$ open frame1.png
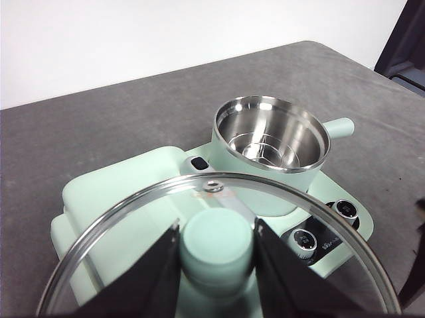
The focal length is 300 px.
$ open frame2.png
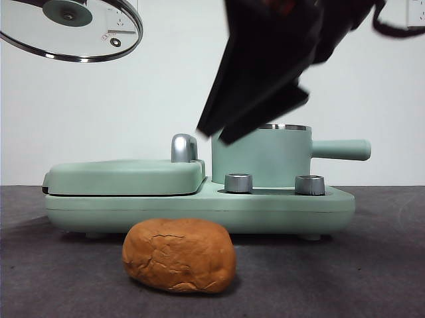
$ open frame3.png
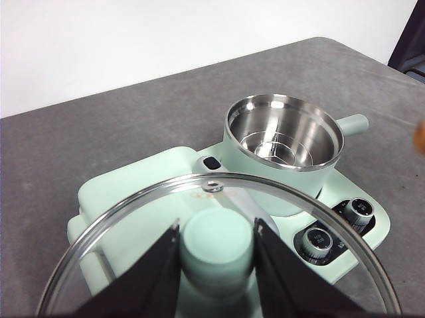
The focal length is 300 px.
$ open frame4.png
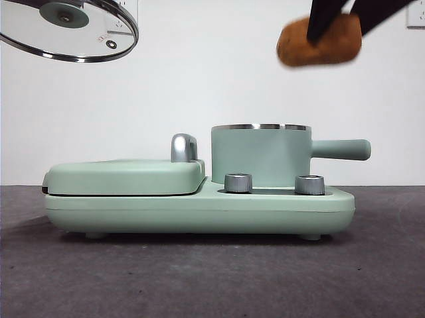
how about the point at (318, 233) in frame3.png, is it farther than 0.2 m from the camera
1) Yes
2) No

1

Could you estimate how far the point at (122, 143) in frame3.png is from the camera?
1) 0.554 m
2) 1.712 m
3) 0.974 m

1

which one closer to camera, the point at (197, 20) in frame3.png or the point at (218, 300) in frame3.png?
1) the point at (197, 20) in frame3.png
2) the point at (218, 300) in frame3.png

2

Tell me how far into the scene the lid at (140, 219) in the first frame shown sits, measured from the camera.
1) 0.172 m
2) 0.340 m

2

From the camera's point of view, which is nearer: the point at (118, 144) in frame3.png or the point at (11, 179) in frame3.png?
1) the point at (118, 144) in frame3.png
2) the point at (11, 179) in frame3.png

2

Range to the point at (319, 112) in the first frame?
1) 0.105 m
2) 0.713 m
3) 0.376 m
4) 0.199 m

2

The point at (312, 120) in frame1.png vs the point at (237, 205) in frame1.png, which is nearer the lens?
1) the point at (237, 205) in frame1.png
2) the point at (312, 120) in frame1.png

1

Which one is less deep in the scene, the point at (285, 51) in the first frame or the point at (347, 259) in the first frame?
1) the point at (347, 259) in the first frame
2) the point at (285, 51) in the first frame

1

